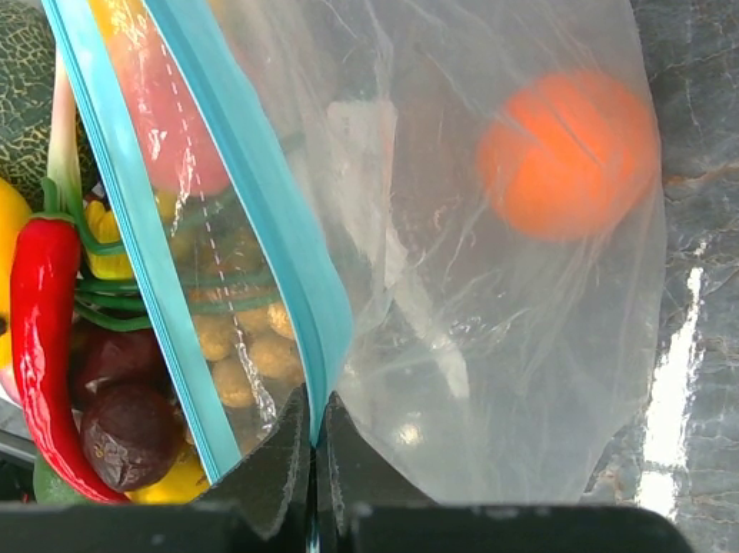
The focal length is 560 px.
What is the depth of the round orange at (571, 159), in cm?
29.2
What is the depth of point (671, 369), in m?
0.29
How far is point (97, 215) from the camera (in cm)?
28.8
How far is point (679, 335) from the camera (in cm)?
28.9
